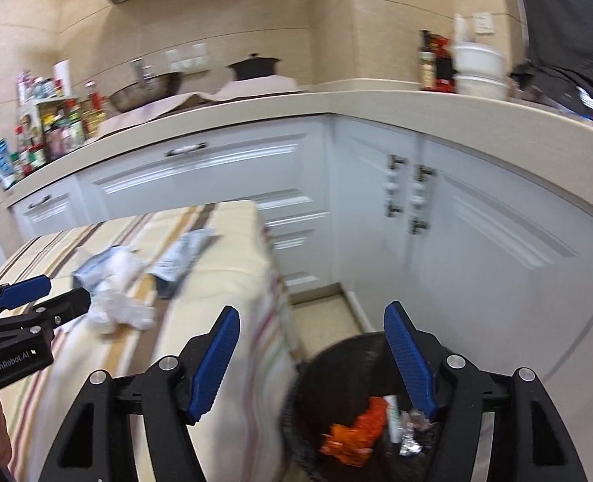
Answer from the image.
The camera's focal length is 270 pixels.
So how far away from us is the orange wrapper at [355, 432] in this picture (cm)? 29.3
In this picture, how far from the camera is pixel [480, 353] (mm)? 293
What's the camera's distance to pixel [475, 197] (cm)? 27.8
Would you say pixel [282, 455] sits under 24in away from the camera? yes
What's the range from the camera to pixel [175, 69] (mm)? 897
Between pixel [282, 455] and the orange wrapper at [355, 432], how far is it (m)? 0.108
